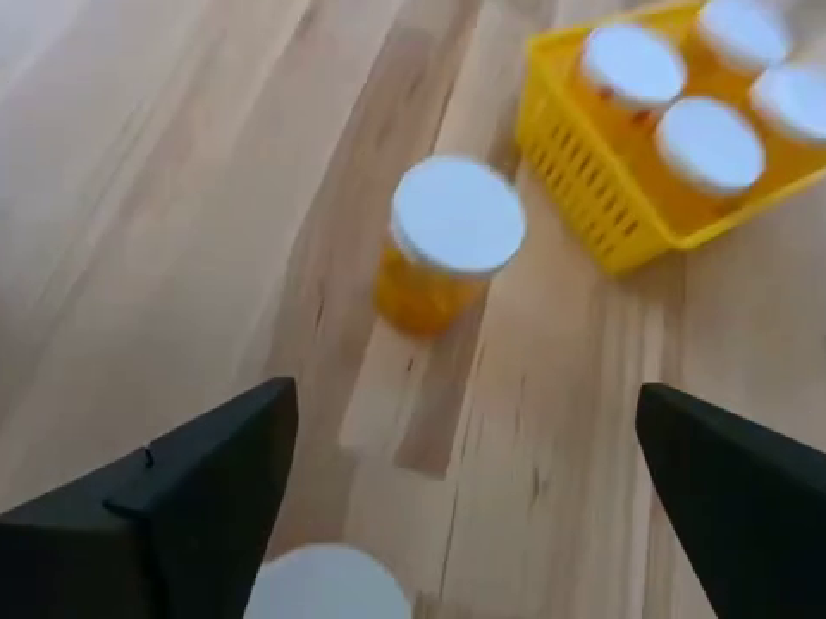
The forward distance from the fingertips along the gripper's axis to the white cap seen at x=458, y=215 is 85 millimeters.
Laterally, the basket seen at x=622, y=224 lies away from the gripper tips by 74 millimeters to the right.
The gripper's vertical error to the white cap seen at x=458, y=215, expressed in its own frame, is 23 millimeters up.
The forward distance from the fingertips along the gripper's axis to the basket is 143 millimeters.
